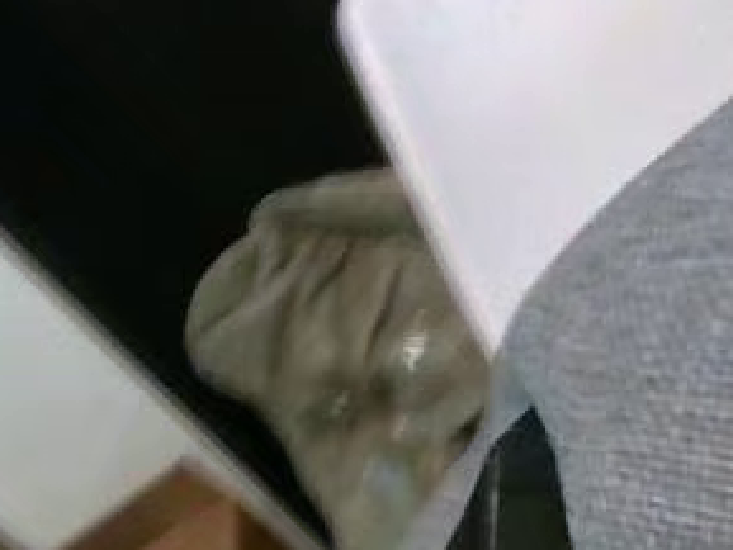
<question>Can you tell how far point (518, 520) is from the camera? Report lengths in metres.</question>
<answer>0.080</answer>
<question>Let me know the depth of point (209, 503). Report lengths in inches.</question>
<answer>44.2</answer>
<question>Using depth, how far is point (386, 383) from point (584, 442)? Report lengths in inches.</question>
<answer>31.2</answer>
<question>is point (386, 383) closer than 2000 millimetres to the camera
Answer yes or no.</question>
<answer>Yes.</answer>
